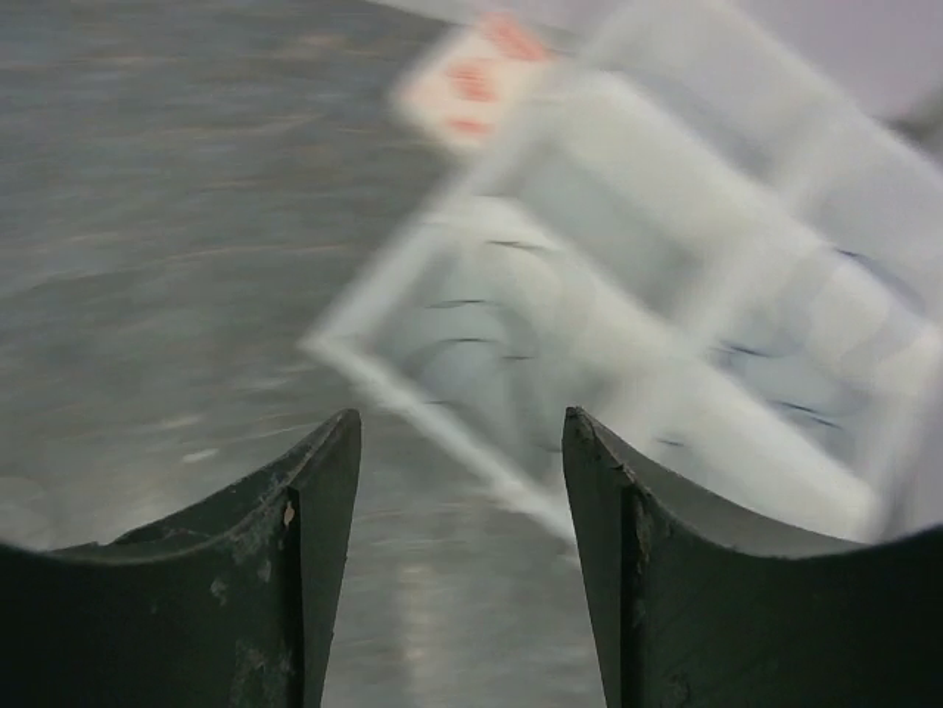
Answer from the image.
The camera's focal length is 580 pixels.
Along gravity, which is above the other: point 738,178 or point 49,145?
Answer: Point 738,178 is higher.
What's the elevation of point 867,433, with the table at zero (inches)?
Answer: It's 1 in up.
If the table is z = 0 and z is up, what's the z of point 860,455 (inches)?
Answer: It's 1 in up.
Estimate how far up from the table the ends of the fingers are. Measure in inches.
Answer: The drop is 9 in.
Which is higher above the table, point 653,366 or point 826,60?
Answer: Point 653,366 is higher.
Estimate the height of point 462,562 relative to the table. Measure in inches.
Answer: It's 0 in up.
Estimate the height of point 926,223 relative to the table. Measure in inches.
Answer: It's 2 in up.
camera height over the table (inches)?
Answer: It's 15 in up.
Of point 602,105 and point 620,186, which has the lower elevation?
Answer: Point 620,186 is lower.
